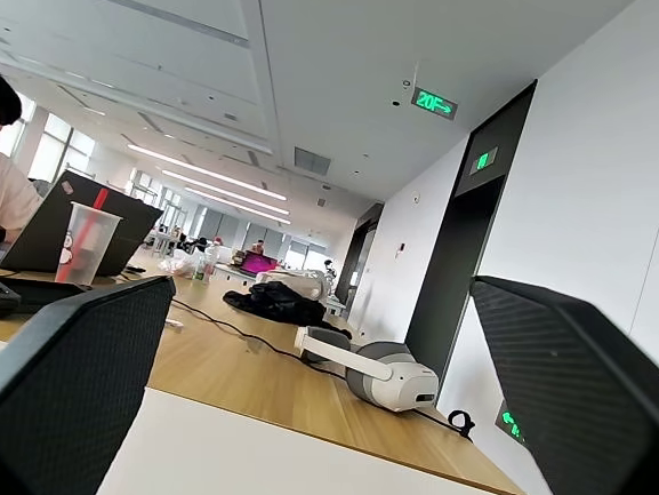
- If I drew a straight line from the point at (507, 18) to the point at (431, 429), how long would it be?
1) 214.2 cm 2) 109.2 cm
- 1) 214.2 cm
- If I drew a straight line from the point at (533, 217) to the point at (409, 456), how long would it be?
1) 103.2 cm 2) 62.4 cm 3) 170.8 cm
- 3) 170.8 cm
- If I drew a straight line from the point at (42, 223) to the point at (401, 24), how long would it be?
1) 467.5 cm 2) 1018.9 cm 3) 214.5 cm
- 3) 214.5 cm
- From where this photo was taken, how far away is the point at (629, 272)?
1) 32.7 cm 2) 62.2 cm 3) 224.4 cm 4) 118.1 cm
- 4) 118.1 cm
- What margin of depth does the point at (401, 24) have over the point at (431, 429)?
1) 44.3 cm 2) 23.6 cm 3) 83.3 cm 4) 156.7 cm
- 4) 156.7 cm
- Verify: the point at (533, 217) has smaller depth from the camera than the point at (42, 223).
1) Yes 2) No
- 2) No
- Let me know the depth of the point at (507, 18).
1) 92.3 cm 2) 45.2 cm 3) 385.8 cm 4) 188.8 cm
- 4) 188.8 cm
